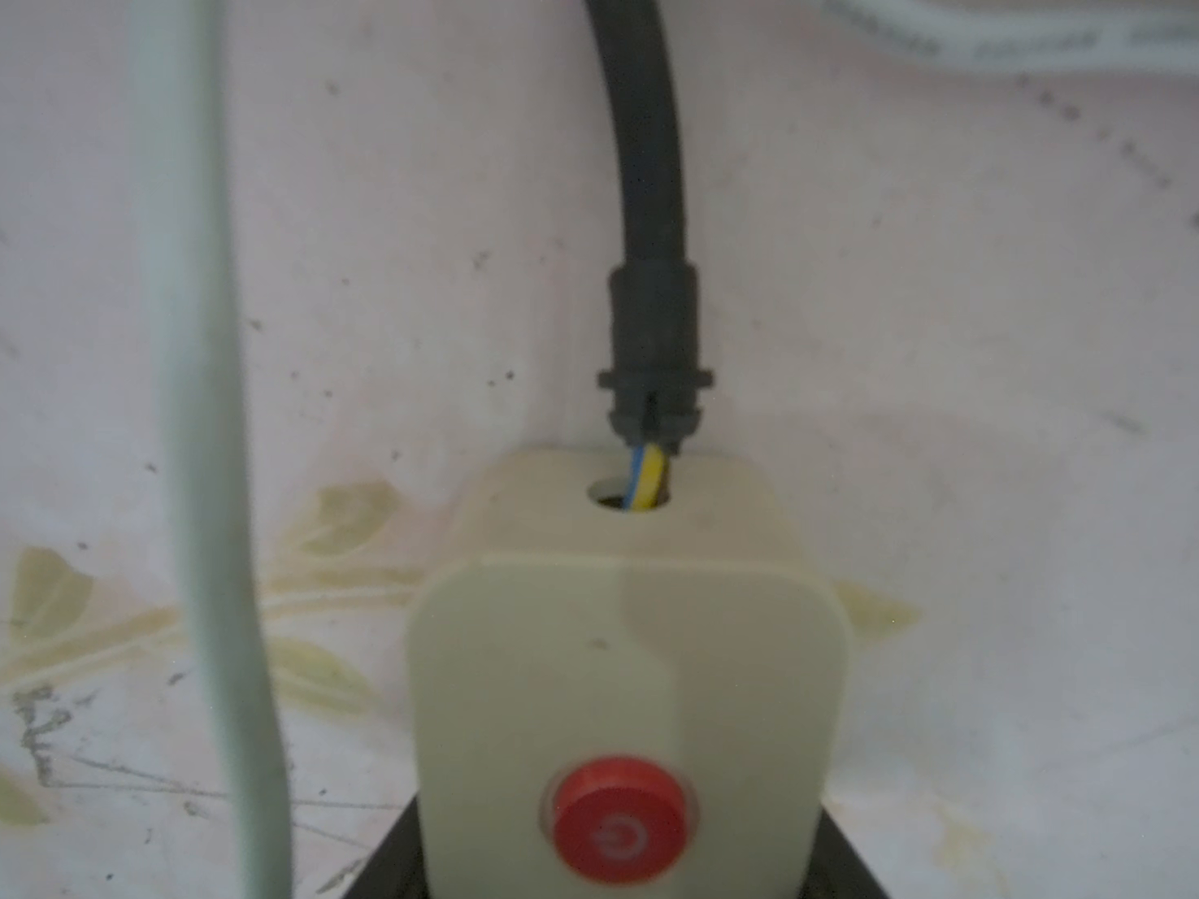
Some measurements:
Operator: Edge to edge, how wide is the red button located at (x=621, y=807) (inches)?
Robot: 0.6 inches
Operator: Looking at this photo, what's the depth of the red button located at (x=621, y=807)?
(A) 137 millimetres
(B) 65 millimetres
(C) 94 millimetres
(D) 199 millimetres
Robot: B
